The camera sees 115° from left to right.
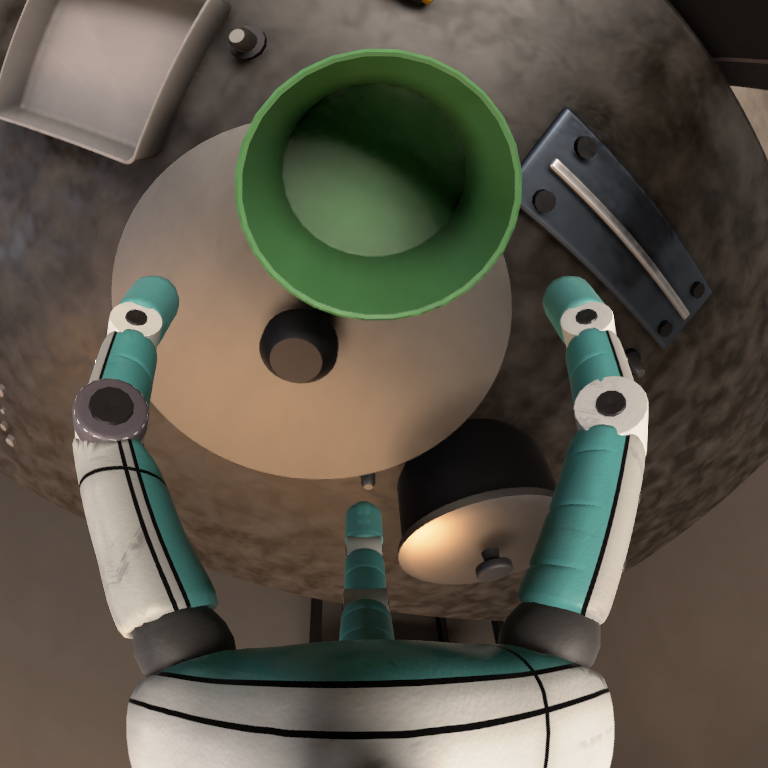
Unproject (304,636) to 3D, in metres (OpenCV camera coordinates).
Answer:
(-0.344, 1.091, 1.380)

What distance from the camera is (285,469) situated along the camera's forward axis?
0.353m

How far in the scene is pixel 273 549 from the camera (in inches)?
21.37

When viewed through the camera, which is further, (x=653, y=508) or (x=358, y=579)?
(x=653, y=508)

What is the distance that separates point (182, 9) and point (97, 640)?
5.420 ft

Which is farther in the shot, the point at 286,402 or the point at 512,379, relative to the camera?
the point at 512,379

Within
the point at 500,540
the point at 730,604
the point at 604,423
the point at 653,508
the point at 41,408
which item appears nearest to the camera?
the point at 604,423

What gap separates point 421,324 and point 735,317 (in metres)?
0.406

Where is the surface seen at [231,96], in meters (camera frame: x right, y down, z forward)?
(-0.105, -0.198, 0.197)

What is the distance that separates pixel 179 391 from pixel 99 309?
0.400ft

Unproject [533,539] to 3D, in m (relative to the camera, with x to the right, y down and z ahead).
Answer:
(0.146, 0.152, 0.333)

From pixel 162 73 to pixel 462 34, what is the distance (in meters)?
0.210

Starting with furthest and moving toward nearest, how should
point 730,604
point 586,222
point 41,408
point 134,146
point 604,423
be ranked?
point 730,604 > point 41,408 > point 586,222 > point 134,146 > point 604,423

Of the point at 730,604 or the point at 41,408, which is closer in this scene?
the point at 41,408

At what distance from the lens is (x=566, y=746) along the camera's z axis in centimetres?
2.4

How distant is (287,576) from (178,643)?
66.4 cm

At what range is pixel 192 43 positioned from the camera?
14.8cm

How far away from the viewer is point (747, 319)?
12.66 inches

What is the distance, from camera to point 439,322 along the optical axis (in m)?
0.265

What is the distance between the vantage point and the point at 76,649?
2.622 feet

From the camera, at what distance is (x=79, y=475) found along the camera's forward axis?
0.159ft

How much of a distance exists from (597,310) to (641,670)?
2375 mm

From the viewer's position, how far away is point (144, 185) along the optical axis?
0.744ft
